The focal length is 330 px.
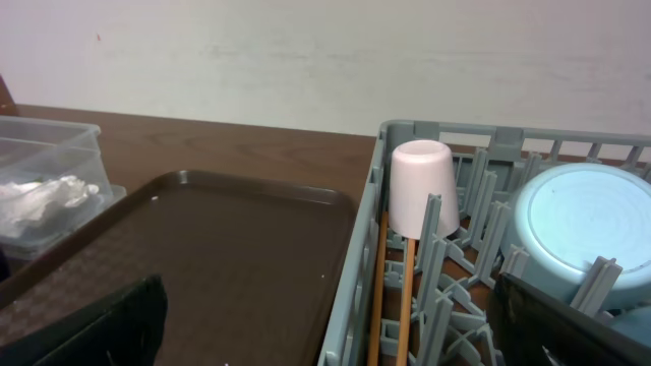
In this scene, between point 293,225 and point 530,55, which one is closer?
point 293,225

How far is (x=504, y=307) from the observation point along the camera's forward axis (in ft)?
0.287

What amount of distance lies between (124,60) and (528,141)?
813 mm

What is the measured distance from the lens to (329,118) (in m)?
0.638

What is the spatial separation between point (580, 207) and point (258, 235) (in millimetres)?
304

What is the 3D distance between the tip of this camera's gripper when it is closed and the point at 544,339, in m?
0.054

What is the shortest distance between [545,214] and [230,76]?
0.582 meters

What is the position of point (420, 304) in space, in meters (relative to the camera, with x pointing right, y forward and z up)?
(0.082, 0.273, -0.102)

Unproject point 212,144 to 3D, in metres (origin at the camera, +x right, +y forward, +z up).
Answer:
(-0.202, 0.606, 0.067)

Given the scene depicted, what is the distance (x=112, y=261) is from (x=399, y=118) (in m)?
0.486

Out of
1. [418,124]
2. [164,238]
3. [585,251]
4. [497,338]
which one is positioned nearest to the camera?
[497,338]

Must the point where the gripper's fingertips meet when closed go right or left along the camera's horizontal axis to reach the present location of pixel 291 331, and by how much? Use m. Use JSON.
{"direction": "left", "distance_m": 0.025}

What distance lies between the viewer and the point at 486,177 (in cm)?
31.6

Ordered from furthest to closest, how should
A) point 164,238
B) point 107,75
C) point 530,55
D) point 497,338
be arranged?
1. point 107,75
2. point 530,55
3. point 164,238
4. point 497,338

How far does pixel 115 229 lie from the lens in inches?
15.54

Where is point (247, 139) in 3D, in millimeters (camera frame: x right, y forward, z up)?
(-142, 627, 79)

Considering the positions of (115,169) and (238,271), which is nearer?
(238,271)

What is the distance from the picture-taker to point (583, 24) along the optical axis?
0.465 m

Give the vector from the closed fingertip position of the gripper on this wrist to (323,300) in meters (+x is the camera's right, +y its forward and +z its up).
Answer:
(0.002, 0.203, -0.073)

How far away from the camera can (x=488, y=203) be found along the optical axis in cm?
32.5

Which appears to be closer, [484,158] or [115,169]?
[484,158]

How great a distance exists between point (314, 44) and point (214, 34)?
0.199 metres

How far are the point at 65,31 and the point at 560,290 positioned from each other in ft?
3.163

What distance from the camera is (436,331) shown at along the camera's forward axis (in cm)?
19.9

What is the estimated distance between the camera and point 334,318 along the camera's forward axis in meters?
0.171

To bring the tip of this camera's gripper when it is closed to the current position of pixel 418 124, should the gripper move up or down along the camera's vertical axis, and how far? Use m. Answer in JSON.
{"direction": "up", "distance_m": 0.106}

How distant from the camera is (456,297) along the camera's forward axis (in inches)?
11.24
